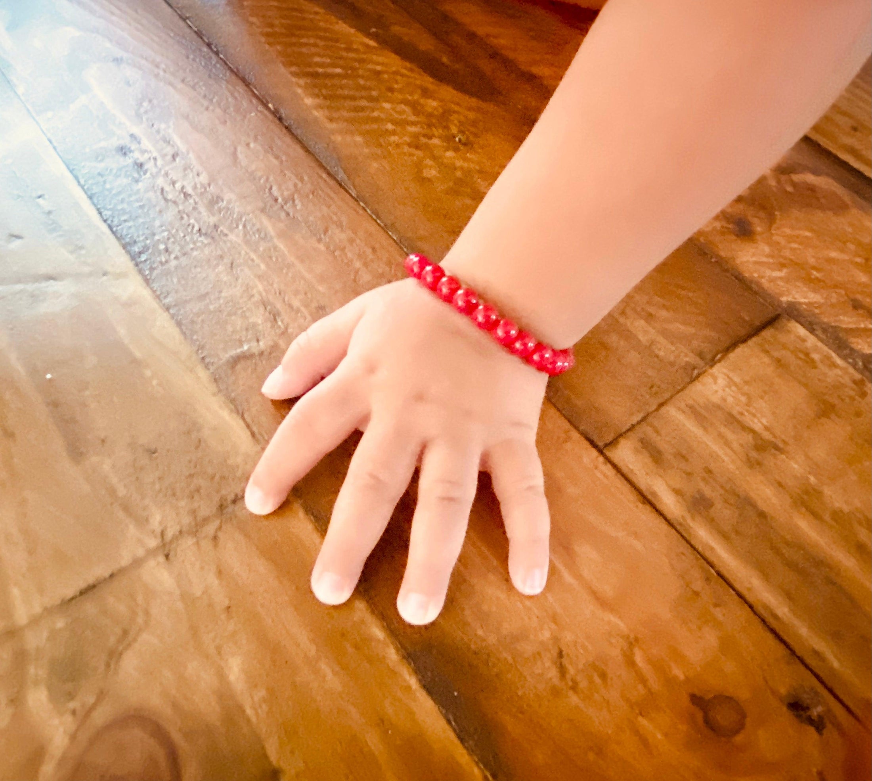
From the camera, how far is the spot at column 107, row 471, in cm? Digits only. 19.7
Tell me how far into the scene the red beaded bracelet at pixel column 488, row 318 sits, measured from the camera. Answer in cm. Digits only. 20.1
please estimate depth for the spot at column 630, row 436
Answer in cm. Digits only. 21.5
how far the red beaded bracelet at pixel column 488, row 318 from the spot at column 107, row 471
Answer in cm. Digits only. 9.6
